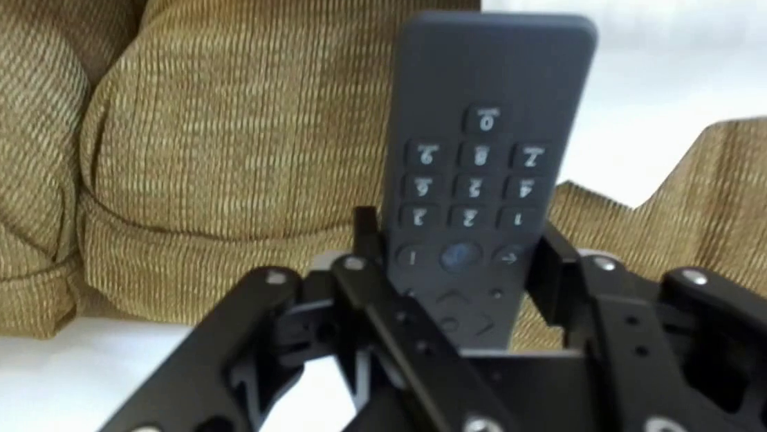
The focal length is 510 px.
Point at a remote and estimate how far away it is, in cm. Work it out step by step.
Position in the image: (482, 140)
Edges: (388, 145), (552, 192)
Span in the image = √((552 − 388)² + (192 − 145)²) = 171 px
True span ≈ 4.6 cm
Depth = focal length × true span / span in the image = 510 × 4.6 / 171 = 13.7 cm
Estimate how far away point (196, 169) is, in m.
0.286
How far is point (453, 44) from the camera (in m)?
0.115
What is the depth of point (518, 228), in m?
0.141
